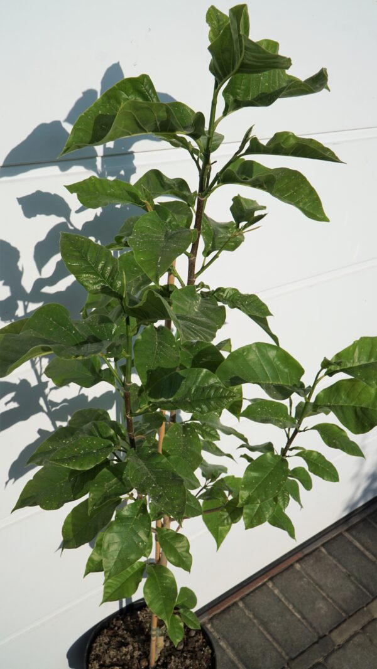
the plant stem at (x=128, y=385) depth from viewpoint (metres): 1.25
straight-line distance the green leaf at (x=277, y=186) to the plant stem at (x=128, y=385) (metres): 0.33
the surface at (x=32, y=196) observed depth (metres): 1.36
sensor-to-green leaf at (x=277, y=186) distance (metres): 1.15
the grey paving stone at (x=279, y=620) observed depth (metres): 2.09
